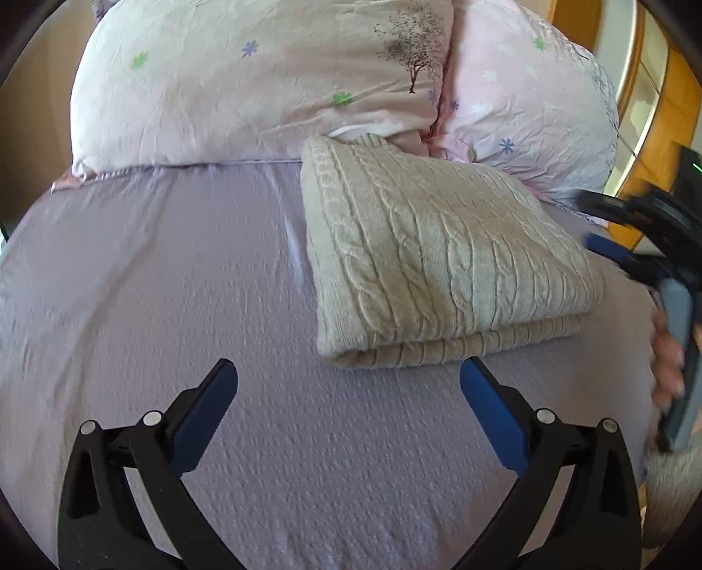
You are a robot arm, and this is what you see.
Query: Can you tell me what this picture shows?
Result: A folded cream cable-knit item lies on a bed with a lilac sheet and patterned pillows, with black and blue gripper jaws in front and a hand holding another device at the right.
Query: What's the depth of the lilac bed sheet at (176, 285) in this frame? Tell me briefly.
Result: About 149 mm.
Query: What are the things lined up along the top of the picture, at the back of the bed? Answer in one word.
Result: Pillows
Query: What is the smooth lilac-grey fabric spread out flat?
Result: A bed sheet
